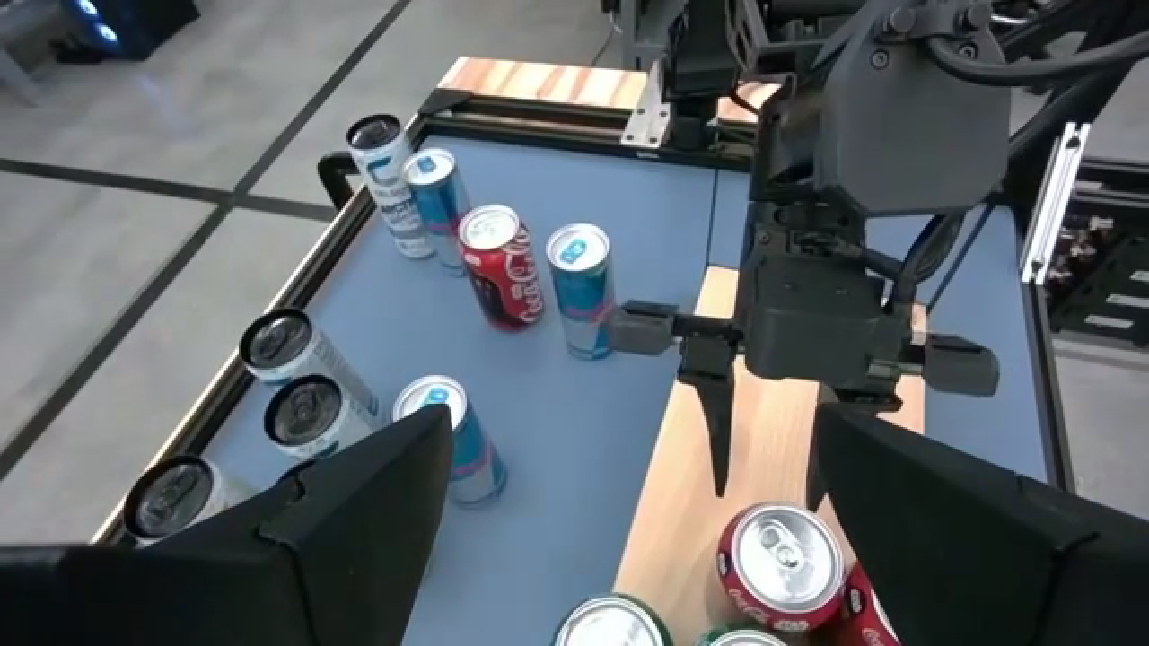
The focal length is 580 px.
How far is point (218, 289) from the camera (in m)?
1.75
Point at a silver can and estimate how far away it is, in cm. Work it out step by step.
Position in the image: (377, 137)
Edge pixels: (366, 116), (426, 257)
Size in pixels = sqrt((426 - 366)^2 + (257 - 116)^2) = 153 px
Actual size ≈ 16.0 cm
Depth = focal length * actual size / size in pixels = 580 * 16.0 / 153 = 60.7 cm
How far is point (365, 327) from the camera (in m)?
0.62
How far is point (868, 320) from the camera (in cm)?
22.8
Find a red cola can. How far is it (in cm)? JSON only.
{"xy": [492, 230], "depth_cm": 52.1}
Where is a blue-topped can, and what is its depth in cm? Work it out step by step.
Position in the image: (580, 243)
Edge pixels: (555, 293), (612, 288)
Size in pixels = sqrt((612 - 555)^2 + (293 - 288)^2) = 57 px
Actual size ≈ 4.9 cm
Depth = focal length * actual size / size in pixels = 580 * 4.9 / 57 = 49.9 cm
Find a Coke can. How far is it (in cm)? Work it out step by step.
Position in the image: (780, 549)
Edge pixels: (717, 567), (842, 567)
Size in pixels = 842 - 717 = 125 px
Actual size ≈ 6.1 cm
Depth = focal length * actual size / size in pixels = 580 * 6.1 / 125 = 28.3 cm
